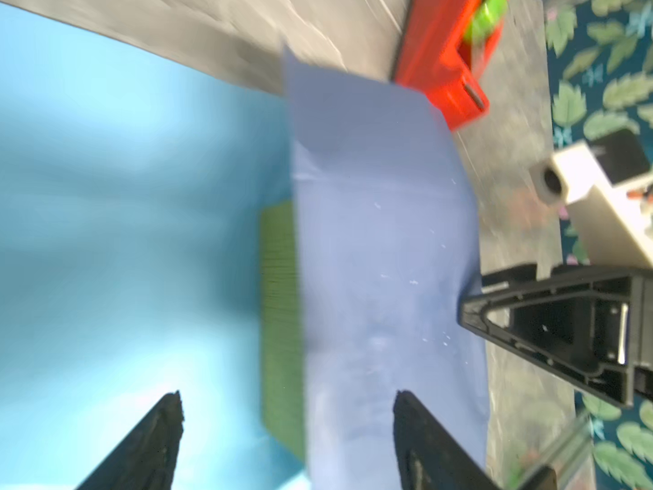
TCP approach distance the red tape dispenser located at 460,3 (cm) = 24.5
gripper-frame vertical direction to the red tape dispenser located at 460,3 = up
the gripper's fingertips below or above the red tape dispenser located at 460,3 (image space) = below
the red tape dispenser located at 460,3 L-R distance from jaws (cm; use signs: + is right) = 14.6
